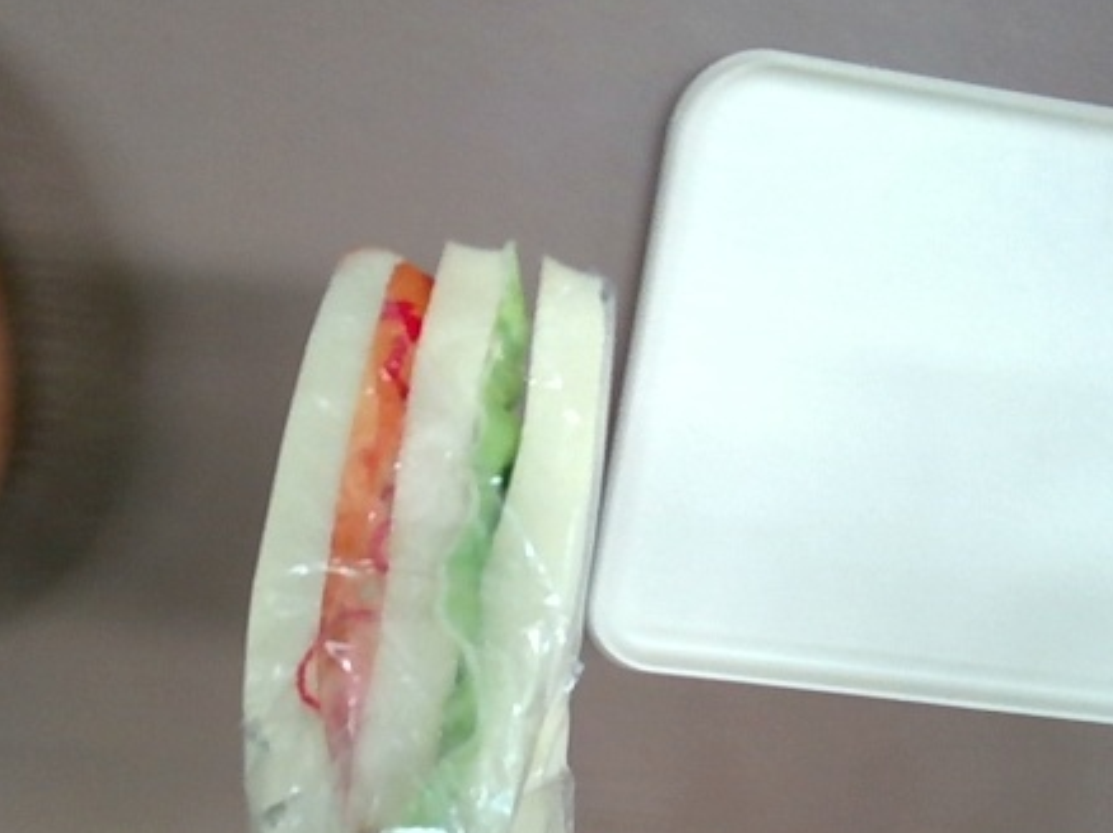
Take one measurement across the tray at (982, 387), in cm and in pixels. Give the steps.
True span ≈ 27.2 cm
Edge pixels: (957, 704), (1026, 96)
Span in pixels = √((1026 − 957)² + (704 − 96)²) = 612 px
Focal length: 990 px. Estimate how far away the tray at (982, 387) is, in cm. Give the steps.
Depth = focal length × true span / span in pixels = 990 × 27.2 / 612 = 44.0 cm
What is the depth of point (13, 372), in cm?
41.2
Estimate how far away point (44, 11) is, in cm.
36.3
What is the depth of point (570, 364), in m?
0.15
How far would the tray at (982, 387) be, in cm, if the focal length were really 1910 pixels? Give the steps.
Depth = focal length × true span / span in pixels = 1910 × 27.2 / 612 = 84.9 cm
